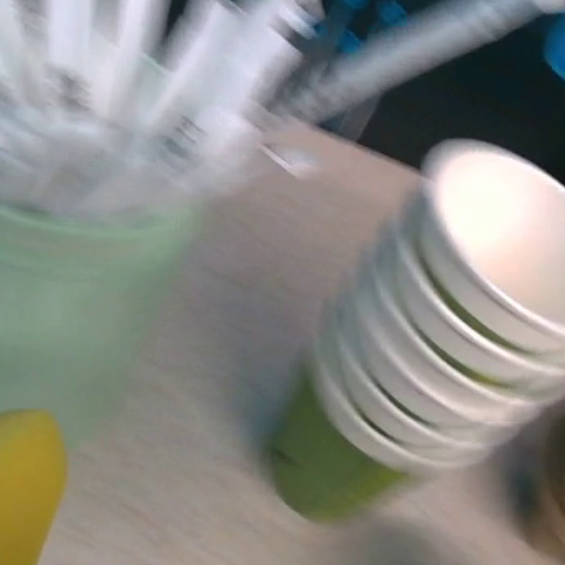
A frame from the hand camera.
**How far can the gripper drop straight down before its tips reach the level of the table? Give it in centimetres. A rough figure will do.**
23

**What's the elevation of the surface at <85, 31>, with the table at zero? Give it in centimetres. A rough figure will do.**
17

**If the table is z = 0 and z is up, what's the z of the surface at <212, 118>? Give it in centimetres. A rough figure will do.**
17

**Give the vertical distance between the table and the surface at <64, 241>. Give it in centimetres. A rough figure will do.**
15

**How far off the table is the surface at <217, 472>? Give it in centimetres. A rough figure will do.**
0

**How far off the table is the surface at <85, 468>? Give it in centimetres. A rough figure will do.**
0

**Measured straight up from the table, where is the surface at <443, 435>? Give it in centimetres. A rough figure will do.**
12

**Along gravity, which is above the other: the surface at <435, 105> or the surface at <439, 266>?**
surface at <439, 266>

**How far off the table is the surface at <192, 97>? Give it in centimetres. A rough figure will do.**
17

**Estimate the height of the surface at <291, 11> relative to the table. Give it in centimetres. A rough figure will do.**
21

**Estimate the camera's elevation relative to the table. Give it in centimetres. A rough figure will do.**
31

